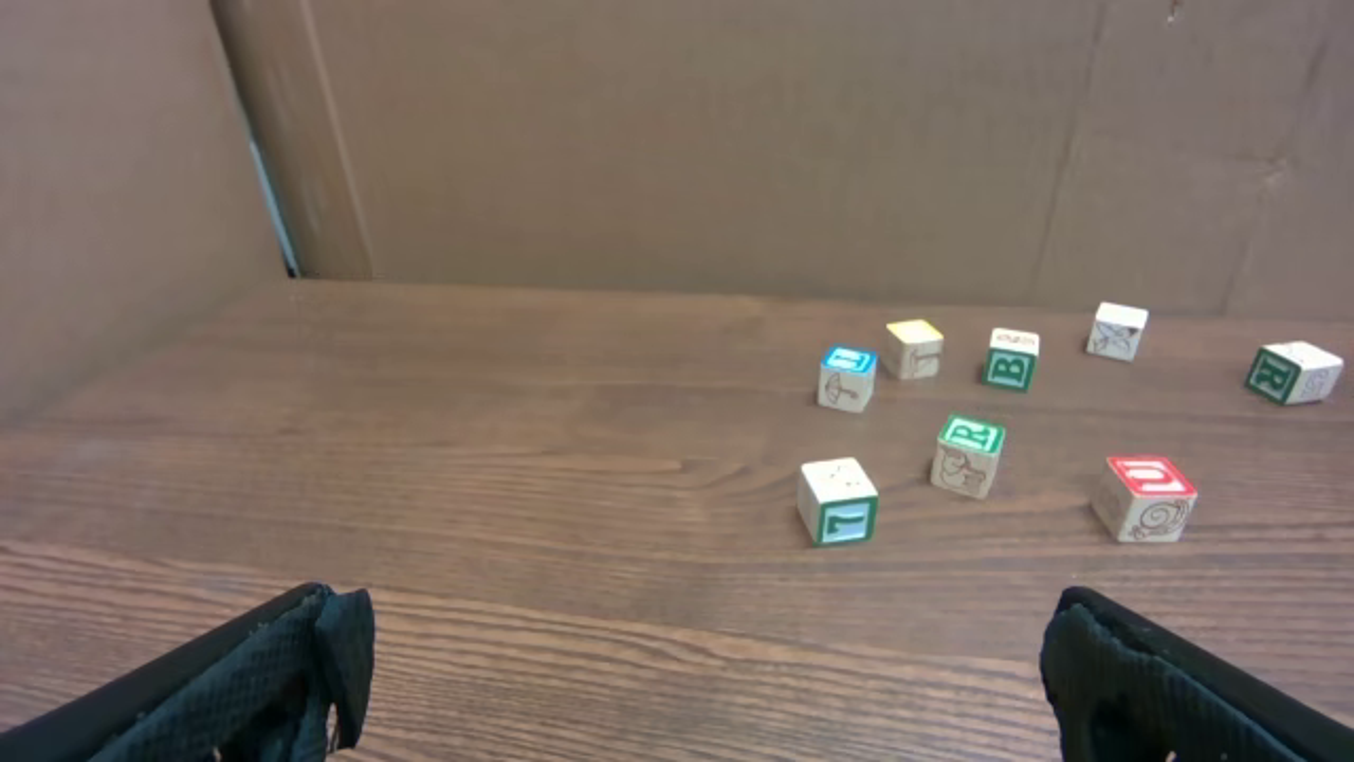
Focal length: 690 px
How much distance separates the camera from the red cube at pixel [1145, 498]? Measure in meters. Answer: The z-distance from the camera to the red cube at pixel [1145, 498] is 0.326 m.
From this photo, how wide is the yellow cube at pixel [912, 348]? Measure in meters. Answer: The yellow cube at pixel [912, 348] has a width of 0.035 m.
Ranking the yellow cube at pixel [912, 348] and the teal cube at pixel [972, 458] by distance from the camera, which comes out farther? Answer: Of the yellow cube at pixel [912, 348] and the teal cube at pixel [972, 458], the more distant from the viewpoint is the yellow cube.
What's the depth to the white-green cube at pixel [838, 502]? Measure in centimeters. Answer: The z-distance from the camera to the white-green cube at pixel [838, 502] is 33.3 cm.
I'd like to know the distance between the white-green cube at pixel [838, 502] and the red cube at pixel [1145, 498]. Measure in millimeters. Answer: The distance from the white-green cube at pixel [838, 502] to the red cube at pixel [1145, 498] is 146 mm.
